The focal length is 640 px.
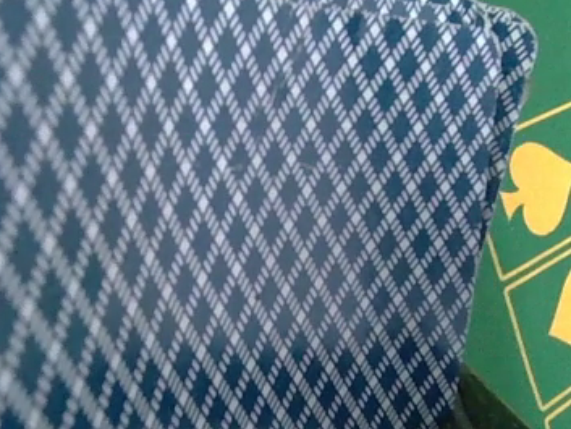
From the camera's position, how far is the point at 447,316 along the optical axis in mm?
73

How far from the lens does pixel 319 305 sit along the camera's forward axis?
2.59 inches

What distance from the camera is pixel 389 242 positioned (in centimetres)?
6.8

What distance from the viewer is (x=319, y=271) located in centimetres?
6.5

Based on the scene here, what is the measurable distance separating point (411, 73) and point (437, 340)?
0.031 meters

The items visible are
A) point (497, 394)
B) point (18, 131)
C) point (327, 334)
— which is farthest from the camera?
point (497, 394)

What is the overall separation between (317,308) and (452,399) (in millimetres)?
26

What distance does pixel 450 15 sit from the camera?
0.065 metres

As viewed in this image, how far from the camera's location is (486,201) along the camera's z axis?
73 millimetres

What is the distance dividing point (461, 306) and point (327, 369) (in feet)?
0.059

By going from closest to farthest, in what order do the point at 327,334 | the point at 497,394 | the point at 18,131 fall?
the point at 18,131, the point at 327,334, the point at 497,394

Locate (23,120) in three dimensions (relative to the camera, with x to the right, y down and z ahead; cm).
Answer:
(-2.0, -0.7, 4.7)

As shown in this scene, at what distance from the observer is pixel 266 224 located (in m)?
0.061

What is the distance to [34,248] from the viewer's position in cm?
4.9

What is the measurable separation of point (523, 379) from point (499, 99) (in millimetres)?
152

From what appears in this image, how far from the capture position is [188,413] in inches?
2.44

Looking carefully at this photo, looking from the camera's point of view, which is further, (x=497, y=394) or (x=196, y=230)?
(x=497, y=394)

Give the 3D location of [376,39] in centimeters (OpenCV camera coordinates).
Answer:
(0.9, -1.7, 6.1)

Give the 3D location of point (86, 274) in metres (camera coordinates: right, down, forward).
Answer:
(-0.016, 0.005, 0.053)

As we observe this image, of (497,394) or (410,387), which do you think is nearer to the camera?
(410,387)

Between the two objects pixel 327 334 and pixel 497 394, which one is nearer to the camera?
pixel 327 334

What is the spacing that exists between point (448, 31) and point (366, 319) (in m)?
0.032
